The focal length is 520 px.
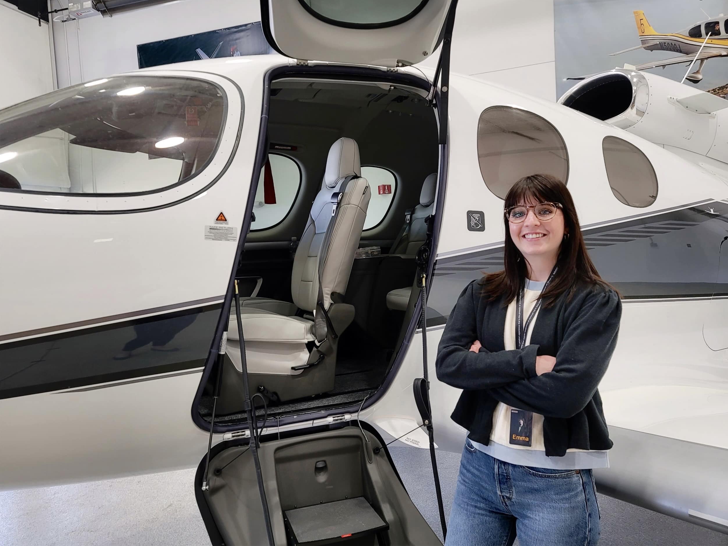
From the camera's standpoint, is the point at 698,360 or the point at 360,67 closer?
the point at 360,67

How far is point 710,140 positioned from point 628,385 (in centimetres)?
198

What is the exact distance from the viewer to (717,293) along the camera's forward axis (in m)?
2.80

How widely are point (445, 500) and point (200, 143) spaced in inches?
81.4

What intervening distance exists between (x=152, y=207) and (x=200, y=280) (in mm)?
295

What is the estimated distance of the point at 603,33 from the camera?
17.6 ft

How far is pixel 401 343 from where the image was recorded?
245 cm

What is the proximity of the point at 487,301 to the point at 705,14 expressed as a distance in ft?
18.0

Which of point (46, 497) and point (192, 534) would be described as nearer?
point (192, 534)

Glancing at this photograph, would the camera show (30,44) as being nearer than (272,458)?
No

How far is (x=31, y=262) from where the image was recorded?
160 cm

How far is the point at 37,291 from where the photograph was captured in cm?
161

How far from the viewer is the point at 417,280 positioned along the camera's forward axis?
8.13 feet

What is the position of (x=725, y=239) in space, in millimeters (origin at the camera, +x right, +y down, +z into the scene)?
(2011, -188, 2875)

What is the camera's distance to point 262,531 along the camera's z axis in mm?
1818

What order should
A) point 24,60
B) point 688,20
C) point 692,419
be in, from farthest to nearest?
1. point 24,60
2. point 688,20
3. point 692,419

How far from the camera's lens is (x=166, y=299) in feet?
5.84

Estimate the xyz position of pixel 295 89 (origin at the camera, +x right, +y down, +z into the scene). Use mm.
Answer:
(-443, -1179, 3326)

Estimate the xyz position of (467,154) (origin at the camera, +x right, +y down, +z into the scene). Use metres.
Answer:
(0.47, -0.54, 2.35)

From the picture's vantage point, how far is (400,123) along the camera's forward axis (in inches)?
174

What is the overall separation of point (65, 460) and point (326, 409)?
98 centimetres

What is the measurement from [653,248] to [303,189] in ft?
10.1

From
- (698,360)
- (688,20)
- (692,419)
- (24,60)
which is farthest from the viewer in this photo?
(24,60)
